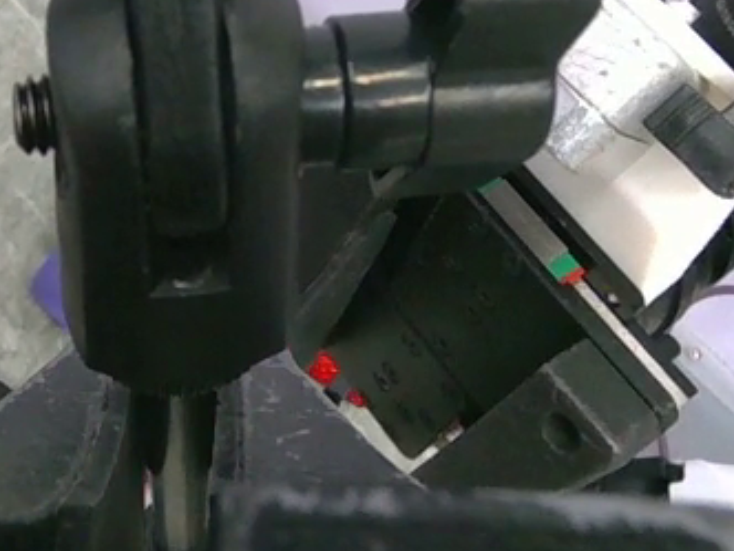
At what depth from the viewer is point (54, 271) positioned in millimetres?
521

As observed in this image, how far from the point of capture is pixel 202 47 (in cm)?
7.4

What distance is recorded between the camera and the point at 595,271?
0.188 metres

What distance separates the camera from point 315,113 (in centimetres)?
8.8

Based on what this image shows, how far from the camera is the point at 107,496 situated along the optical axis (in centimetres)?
7.0

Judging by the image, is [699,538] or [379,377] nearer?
[699,538]

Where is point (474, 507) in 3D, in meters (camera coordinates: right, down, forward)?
(0.004, 0.008, 0.035)

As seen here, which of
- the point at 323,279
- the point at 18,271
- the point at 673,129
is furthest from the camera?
the point at 18,271

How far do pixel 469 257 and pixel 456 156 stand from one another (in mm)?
104

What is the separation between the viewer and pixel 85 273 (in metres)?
0.082

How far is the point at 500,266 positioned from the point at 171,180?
0.412ft

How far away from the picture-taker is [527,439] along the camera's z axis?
19.1 centimetres

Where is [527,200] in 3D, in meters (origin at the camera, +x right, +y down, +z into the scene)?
(0.031, -0.015, 0.194)

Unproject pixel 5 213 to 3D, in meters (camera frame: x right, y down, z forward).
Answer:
(-0.216, -0.036, 0.546)

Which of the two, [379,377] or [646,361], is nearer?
[646,361]

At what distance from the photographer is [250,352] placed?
90 mm

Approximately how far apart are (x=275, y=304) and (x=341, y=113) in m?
0.019

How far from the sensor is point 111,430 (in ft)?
0.281

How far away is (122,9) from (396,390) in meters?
0.171

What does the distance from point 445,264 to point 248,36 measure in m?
0.131

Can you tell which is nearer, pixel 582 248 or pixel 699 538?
pixel 699 538

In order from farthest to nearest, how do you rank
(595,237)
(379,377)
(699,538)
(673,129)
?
1. (379,377)
2. (595,237)
3. (673,129)
4. (699,538)

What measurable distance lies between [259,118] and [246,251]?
0.012m
